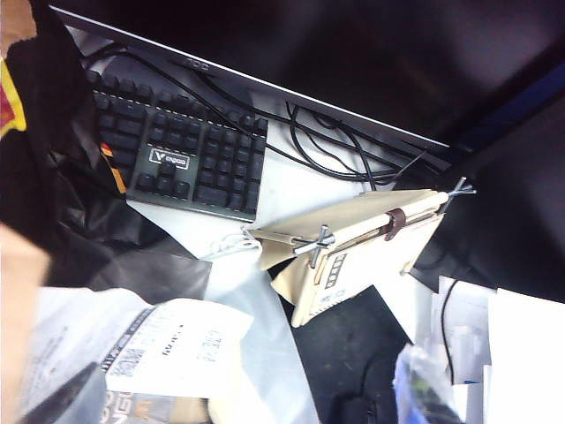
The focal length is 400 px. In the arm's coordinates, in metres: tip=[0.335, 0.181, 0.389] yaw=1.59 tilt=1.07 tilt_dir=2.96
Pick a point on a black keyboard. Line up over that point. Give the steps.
Black keyboard: at (181, 158)
Where the gripper would land: (149, 407)
Offset right in the image ≈ -0.014 m, ignoring height (the point only appears right of the landing spot because of the viewpoint)
Offset up in the image ≈ 0.260 m
Image right, in the arm's axes = (cos(yaw), sin(yaw)) = (cos(1.59), sin(1.59)) = (-0.019, 1.000)
Image up, in the arm's axes = (-sin(yaw), cos(yaw)) = (-1.000, -0.019)
Move = offset right × image right + offset up × image up = -0.014 × (-0.019, 1.000) + 0.260 × (-1.000, -0.019) = (-0.260, -0.019) m
Goal = tip + move = (0.335, 0.181) + (-0.260, -0.019) = (0.075, 0.162) m
Distance to move = √((-0.260)² + (-0.019)²) = 0.261 m
Lined up before the move (within 0.02 m)? 0.261 ≥ 0.02, so no
